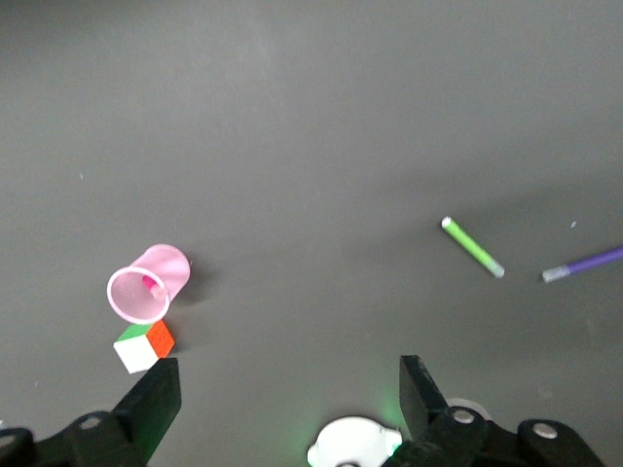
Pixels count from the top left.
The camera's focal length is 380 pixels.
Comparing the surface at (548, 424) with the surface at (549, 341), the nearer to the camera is the surface at (548, 424).
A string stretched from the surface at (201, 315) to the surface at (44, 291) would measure 280 mm.
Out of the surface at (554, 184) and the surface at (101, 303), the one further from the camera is the surface at (101, 303).
